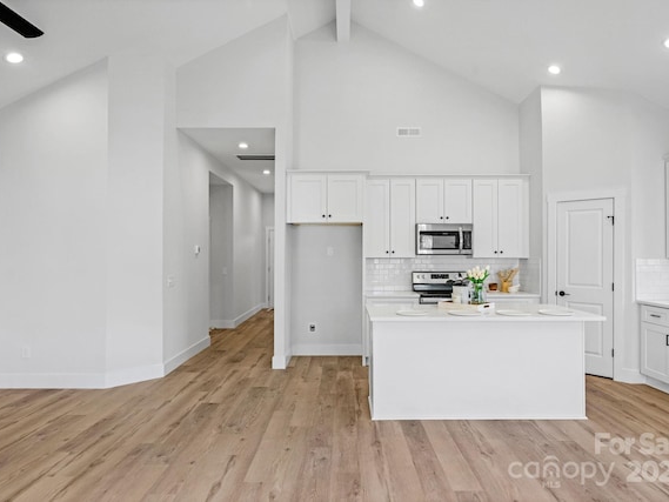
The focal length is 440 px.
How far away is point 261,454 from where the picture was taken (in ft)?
9.98

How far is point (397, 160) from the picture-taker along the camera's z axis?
5.99 meters

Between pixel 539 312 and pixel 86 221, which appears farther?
pixel 86 221

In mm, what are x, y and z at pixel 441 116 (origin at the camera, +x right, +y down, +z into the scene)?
(1453, -1819, 6002)

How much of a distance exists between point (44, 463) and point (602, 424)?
4075 millimetres

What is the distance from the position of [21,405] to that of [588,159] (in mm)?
6267

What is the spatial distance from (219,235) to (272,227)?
10.4ft

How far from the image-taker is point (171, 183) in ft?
16.7

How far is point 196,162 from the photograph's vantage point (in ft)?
19.7

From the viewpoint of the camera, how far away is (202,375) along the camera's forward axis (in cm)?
501

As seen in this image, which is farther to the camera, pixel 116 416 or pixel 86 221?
pixel 86 221

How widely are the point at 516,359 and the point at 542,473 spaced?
42.3 inches

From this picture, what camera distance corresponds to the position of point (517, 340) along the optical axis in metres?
3.67

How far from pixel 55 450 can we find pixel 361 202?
383 centimetres

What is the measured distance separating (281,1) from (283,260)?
300 cm

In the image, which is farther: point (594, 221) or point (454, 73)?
point (454, 73)

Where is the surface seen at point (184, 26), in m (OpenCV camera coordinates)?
(-1.61, -2.40, 4.77)

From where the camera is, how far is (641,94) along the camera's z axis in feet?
15.5

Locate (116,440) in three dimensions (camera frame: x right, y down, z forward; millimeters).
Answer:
(-1608, 1400, 3299)

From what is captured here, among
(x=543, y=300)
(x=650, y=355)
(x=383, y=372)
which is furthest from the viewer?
(x=543, y=300)

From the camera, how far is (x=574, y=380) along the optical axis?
3.65m

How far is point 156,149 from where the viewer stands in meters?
4.82

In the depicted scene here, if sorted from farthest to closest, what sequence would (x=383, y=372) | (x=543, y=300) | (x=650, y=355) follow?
(x=543, y=300) > (x=650, y=355) > (x=383, y=372)
